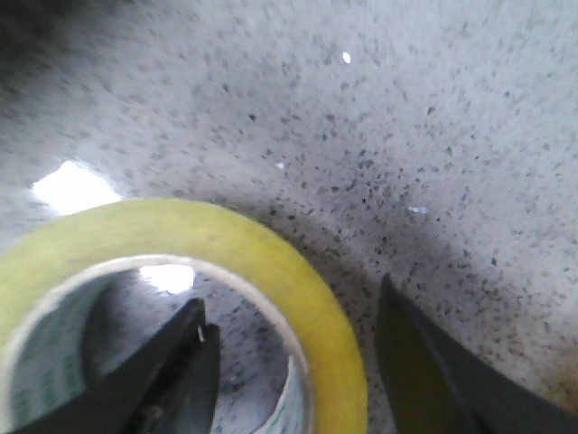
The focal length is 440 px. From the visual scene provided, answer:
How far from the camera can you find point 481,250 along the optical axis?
6.72 inches

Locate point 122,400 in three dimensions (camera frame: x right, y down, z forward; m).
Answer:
(-0.026, 0.031, 0.071)

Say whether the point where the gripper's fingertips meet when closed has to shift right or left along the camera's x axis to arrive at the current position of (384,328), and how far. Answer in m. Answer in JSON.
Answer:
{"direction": "right", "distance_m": 0.021}

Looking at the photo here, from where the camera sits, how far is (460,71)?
6.68 inches

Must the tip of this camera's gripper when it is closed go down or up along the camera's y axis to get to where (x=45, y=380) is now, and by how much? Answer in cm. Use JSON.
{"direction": "down", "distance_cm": 1.9}

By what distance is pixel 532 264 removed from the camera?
0.172 metres

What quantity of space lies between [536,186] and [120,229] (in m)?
0.151

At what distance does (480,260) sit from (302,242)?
6.9cm

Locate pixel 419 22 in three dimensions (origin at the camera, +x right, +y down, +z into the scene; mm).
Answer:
(50, -69, 168)

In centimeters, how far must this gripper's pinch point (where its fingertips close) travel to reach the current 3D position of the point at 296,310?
0.5

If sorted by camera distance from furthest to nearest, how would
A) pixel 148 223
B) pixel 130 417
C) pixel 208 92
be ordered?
pixel 208 92
pixel 148 223
pixel 130 417

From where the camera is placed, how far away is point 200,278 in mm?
163

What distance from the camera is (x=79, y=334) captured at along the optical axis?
0.158 m

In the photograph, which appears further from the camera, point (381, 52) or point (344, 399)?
point (381, 52)

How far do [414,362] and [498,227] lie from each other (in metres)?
0.104

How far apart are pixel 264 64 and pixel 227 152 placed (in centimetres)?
3.5

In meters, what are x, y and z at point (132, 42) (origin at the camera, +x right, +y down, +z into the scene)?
(-0.055, -0.059, 0.161)

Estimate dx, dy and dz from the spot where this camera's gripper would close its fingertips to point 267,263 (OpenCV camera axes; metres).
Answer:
(-0.008, -0.017, 0.000)

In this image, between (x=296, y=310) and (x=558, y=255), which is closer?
(x=296, y=310)

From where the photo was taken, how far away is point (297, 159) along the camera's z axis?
16.6 cm

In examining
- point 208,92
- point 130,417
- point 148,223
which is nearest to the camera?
point 130,417

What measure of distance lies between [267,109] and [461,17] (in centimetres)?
8.1

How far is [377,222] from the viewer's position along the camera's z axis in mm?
168

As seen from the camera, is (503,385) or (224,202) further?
(224,202)

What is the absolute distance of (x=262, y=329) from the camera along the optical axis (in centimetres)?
16.5

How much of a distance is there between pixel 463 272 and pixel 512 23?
9.7cm

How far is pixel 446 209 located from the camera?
170 mm
